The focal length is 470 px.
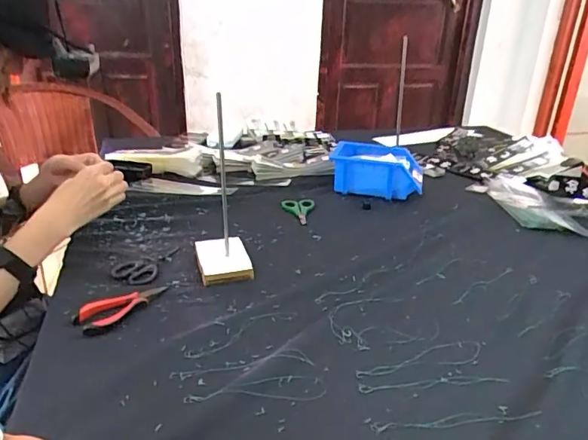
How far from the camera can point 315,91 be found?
247.9 cm

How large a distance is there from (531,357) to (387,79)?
190.0 cm

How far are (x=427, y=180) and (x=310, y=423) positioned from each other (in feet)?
2.315

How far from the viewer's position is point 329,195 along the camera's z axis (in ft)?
3.110

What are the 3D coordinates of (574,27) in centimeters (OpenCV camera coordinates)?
(128.9, -88.4, 217.9)

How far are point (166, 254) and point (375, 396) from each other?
0.388m

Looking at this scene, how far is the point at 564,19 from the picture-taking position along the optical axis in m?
2.163

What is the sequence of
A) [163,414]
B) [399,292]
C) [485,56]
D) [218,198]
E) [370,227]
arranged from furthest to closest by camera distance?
[485,56] > [218,198] > [370,227] > [399,292] > [163,414]

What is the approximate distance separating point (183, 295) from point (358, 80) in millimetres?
1824

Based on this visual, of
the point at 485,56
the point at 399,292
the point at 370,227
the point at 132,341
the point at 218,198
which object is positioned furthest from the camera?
the point at 485,56

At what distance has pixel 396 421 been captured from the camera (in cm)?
44.7

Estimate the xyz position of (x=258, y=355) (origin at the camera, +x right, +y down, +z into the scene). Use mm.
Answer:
(-39, 148, 516)

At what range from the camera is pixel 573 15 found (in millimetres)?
2182

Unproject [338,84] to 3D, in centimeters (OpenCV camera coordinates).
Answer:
(21.1, -63.7, 223.6)

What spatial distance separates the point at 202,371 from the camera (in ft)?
1.623

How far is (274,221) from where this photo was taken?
810 mm

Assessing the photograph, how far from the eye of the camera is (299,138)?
120.3 centimetres

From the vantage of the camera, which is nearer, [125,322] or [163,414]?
[163,414]

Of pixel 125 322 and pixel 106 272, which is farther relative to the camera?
pixel 106 272

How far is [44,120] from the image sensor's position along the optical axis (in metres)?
1.864

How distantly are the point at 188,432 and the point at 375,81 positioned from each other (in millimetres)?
2090

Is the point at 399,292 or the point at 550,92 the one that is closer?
the point at 399,292

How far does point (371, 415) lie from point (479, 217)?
0.532m
